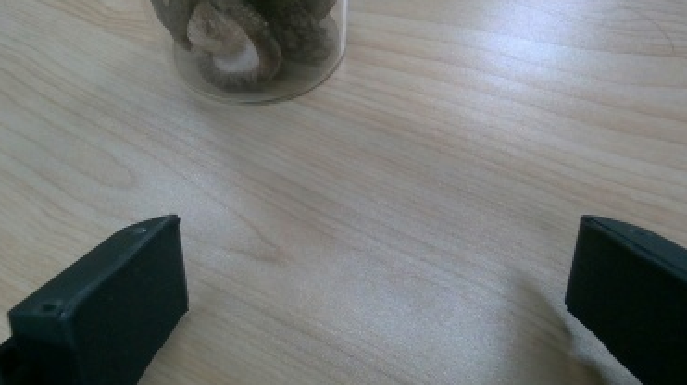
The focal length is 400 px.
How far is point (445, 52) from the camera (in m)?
0.145
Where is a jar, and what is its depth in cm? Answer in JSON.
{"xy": [250, 30], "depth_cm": 11.3}
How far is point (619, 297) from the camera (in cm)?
7.3
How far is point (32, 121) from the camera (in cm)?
12.6
